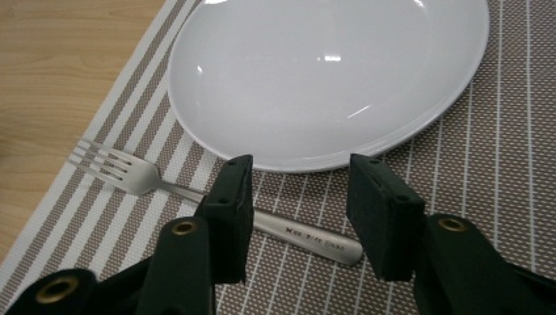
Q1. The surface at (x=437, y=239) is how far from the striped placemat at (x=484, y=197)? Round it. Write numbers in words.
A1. Nine centimetres

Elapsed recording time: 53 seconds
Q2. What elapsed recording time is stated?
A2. 53 seconds

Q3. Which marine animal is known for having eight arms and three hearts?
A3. The octopus is known for having eight arms and three hearts.

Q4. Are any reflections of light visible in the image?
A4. Yes, several bright reflections are visible on a glossy surface.

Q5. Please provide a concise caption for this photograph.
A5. A fork and a white plate rest on a striped mat before a dark gripper.

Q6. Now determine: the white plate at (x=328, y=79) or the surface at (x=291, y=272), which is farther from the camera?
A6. The white plate at (x=328, y=79)

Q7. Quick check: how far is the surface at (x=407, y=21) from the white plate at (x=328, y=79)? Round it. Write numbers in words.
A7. Six centimetres

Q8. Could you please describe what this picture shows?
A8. The picture shows a glossy white plate and a metal fork on a striped mat over a wood-toned surface, with dark gripper fingers in the foreground.

